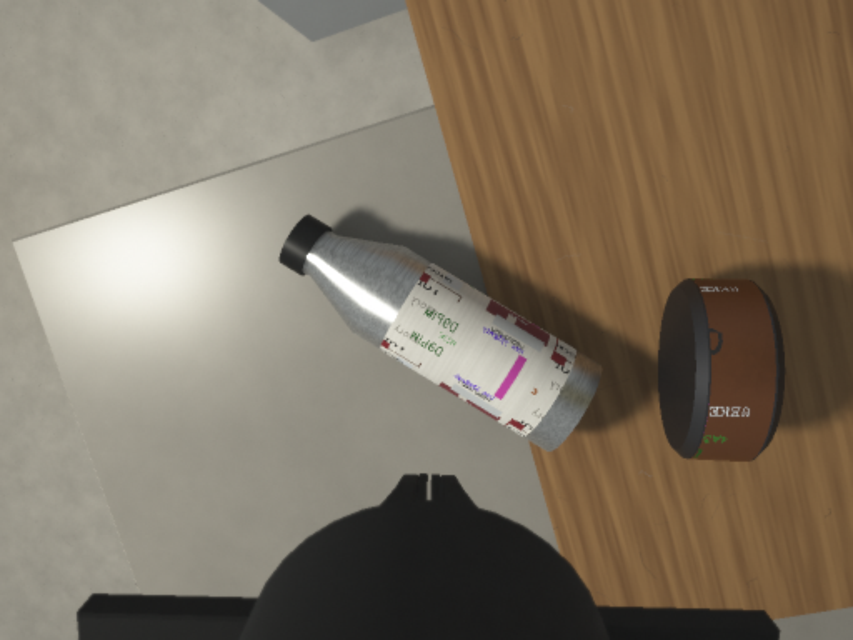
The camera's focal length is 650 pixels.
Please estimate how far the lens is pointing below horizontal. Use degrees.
77
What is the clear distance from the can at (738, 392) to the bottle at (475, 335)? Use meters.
0.032
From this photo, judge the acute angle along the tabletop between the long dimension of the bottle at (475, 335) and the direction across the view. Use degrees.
30
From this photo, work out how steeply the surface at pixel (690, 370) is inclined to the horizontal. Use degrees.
88
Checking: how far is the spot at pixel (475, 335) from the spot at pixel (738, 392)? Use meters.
0.117
